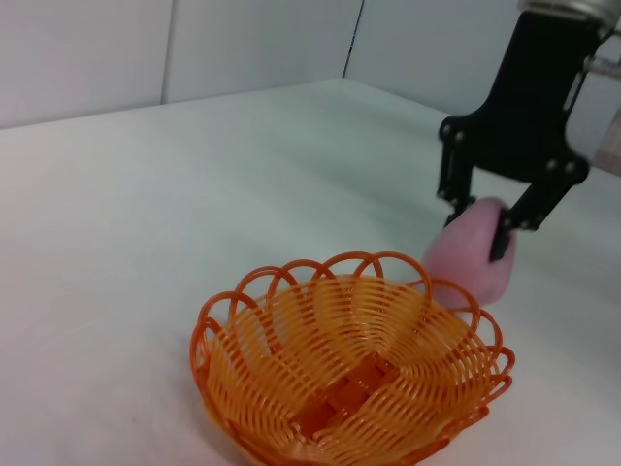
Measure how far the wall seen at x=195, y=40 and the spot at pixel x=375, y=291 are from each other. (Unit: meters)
around 0.351 meters
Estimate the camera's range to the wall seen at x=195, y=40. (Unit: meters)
around 0.549 meters
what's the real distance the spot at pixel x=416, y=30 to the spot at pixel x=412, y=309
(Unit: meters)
around 0.553 meters
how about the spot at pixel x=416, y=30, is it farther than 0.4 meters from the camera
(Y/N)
Y
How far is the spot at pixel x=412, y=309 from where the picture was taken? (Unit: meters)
around 0.300 meters
